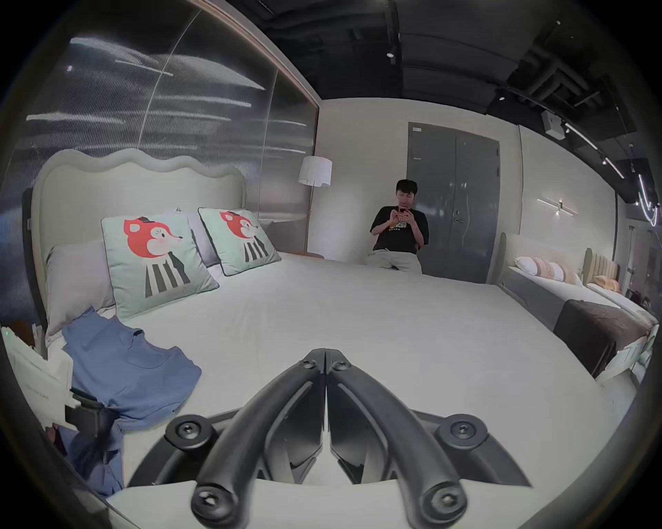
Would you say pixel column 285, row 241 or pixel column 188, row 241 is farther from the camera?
pixel column 285, row 241
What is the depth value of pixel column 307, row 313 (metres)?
0.596
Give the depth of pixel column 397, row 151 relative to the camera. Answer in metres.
2.356
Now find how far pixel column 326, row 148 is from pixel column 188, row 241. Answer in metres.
2.650
